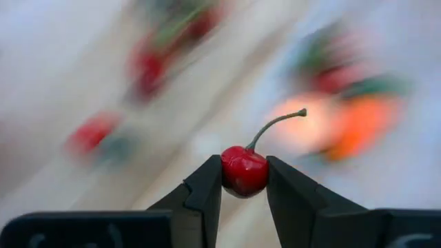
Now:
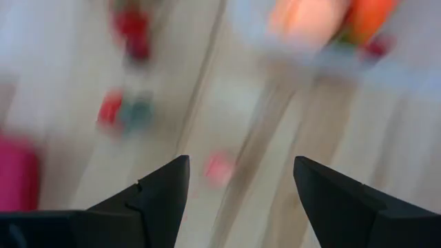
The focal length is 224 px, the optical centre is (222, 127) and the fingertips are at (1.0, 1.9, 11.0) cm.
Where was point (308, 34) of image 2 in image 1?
[297, 141]
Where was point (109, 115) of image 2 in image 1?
[90, 140]
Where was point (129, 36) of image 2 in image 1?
[144, 74]
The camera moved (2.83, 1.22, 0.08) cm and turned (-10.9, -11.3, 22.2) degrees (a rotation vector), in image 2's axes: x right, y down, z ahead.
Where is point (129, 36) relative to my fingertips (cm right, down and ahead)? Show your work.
Match in image 1: (144, 74)
Lens distortion: small
Corrected for the turn = (144, 74) rotated by (10.9, 11.3, -22.2) degrees = (165, 58)
Disparity in x = 165 - 129 = 36 px
Pixels from centre = 165 - 222 = -57 px
Depth = (focal length * move right - pixels from centre * move ahead) / disparity = (224 * 2.83 - (-57) * 0.08) / 36 = (633.92 - (-4.56)) / 36 = 638.48 / 36 = 17.7 cm
Right of the camera = (x - centre x) * depth / focal length = (129 - 222) * 17.7 / 224 = -7.3 cm
Down from the camera = (y - centre y) * depth / focal length = (36 - 127) * 17.7 / 224 = -7.2 cm
Offset = (right, down, depth) - fingertips = (-7.3, -7.2, 17.7) - (1.0, 1.9, 11.0) = (-8.3, -9.1, 6.7) cm
If I closed now, would that point be between the fingertips? no
